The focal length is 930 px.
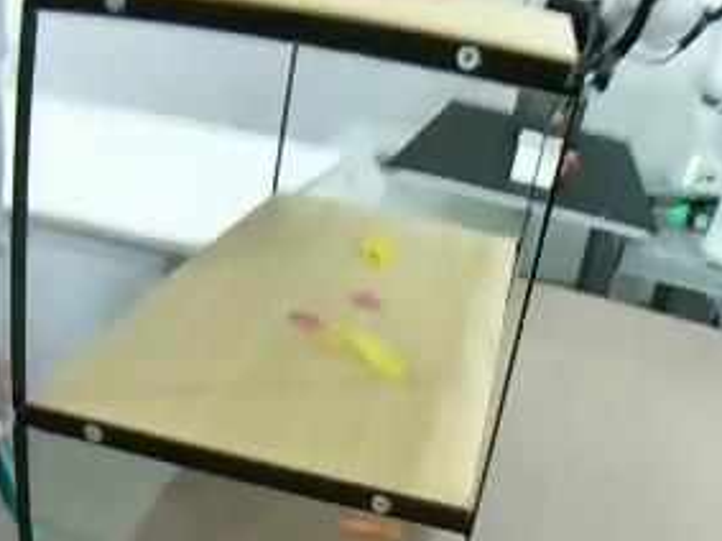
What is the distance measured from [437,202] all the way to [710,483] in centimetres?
124.5

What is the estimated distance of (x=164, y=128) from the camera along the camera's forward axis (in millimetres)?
1592

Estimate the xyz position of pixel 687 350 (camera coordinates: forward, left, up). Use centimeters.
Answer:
(101.6, -37.5, -8.5)

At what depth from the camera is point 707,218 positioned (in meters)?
2.306

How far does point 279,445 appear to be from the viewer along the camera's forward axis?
0.381 m

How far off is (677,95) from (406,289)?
118.01 inches

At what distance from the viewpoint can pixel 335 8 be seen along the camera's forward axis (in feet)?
1.023

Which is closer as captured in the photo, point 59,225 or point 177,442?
point 177,442

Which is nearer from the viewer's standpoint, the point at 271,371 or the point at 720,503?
the point at 271,371

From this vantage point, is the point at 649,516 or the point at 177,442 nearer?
the point at 177,442

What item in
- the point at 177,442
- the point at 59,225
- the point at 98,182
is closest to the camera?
the point at 177,442

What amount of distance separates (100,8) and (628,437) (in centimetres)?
62.0

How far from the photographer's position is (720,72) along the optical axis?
8.496 ft

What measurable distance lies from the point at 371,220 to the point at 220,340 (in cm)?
25.2

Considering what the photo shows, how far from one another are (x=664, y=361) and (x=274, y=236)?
53.3cm

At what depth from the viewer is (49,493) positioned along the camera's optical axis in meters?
1.929

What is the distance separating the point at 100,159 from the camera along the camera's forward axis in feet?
4.499

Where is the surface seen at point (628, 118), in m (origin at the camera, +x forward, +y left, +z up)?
(3.331, -0.987, 0.584)

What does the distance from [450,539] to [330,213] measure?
257mm

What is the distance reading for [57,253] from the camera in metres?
1.292

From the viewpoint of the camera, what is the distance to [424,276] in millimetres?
600

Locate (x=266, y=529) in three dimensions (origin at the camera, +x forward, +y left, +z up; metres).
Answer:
(0.583, 0.062, -0.167)

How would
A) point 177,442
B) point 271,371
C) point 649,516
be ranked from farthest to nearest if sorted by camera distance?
point 649,516 → point 271,371 → point 177,442
